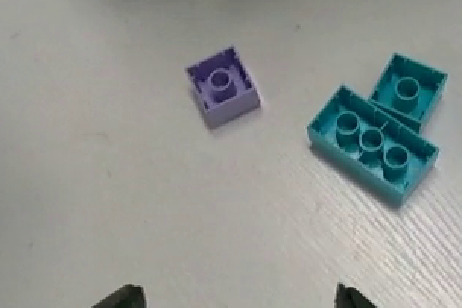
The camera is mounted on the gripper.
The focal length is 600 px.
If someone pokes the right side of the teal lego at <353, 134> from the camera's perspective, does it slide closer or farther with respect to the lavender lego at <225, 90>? Closer.
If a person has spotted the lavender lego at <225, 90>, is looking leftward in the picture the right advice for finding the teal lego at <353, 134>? No.
